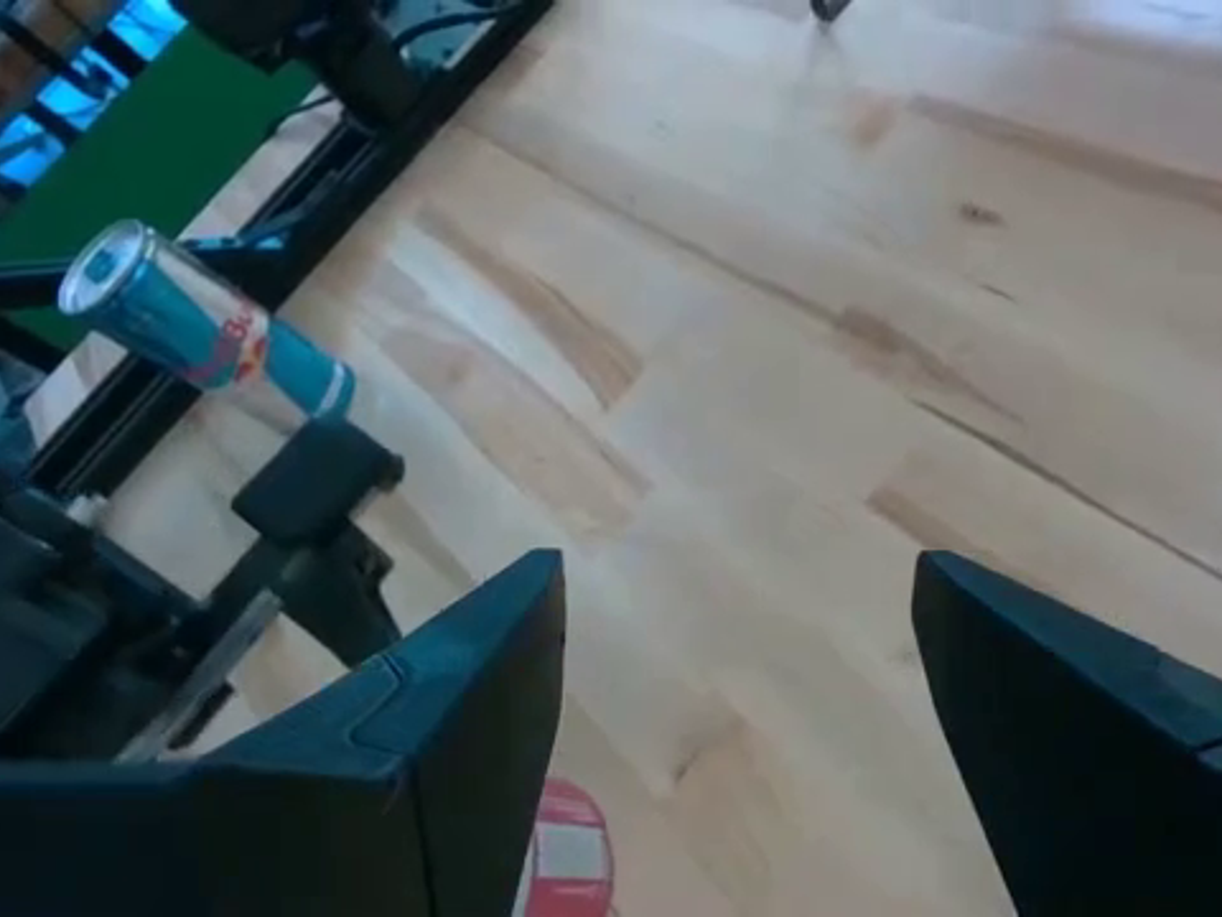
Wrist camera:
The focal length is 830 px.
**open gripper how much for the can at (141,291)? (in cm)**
approx. 5.1 cm

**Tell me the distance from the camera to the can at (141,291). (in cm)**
approx. 36.8 cm

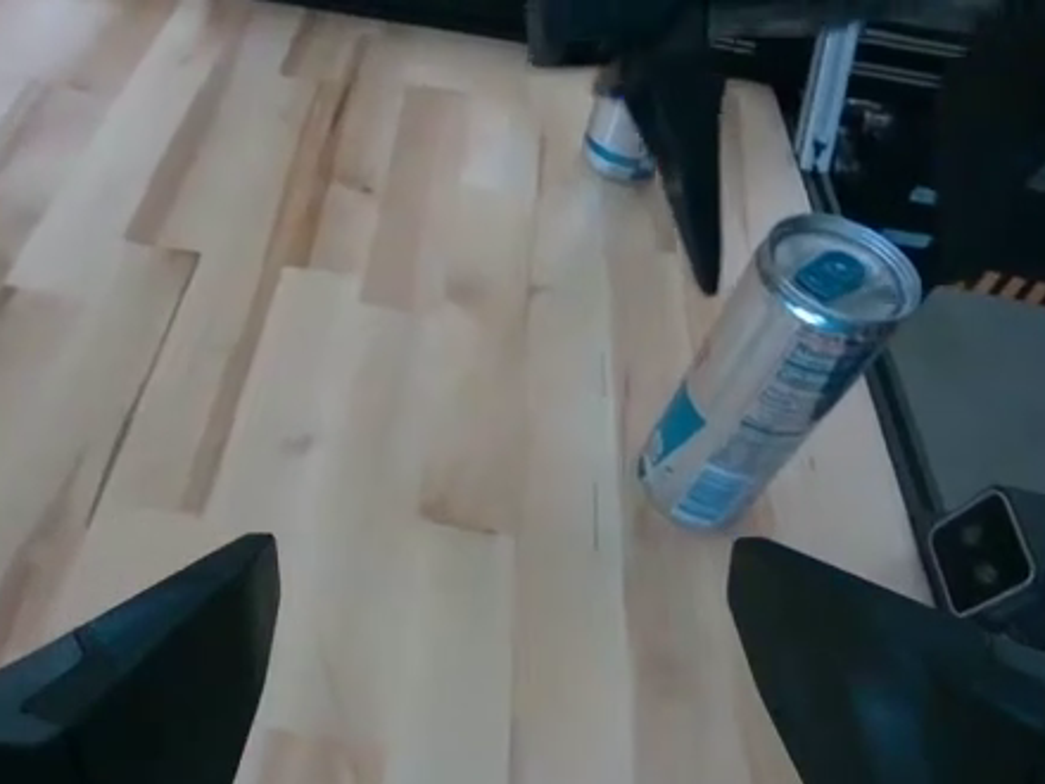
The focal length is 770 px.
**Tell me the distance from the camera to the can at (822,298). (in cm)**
approx. 24.7 cm

